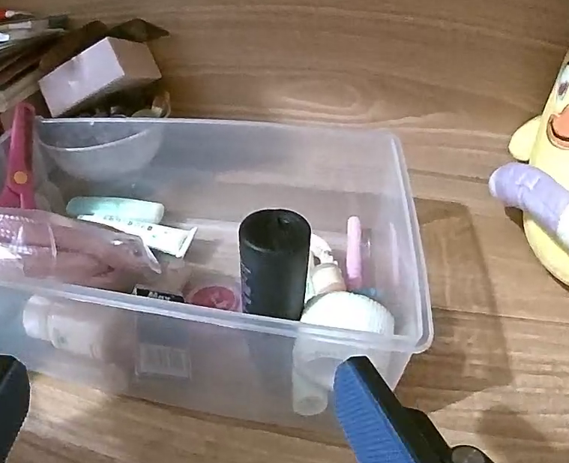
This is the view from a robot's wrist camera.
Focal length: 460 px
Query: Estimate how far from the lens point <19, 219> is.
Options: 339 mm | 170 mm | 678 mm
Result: 170 mm
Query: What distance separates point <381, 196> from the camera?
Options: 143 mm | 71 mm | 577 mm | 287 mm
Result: 287 mm
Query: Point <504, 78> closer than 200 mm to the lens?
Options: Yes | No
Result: No
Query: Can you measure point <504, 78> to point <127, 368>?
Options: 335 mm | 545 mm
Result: 335 mm
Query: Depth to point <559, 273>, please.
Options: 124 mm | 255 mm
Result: 255 mm
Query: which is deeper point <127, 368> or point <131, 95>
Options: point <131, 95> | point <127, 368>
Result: point <131, 95>
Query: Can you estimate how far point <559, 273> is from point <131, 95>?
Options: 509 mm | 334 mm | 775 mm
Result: 334 mm
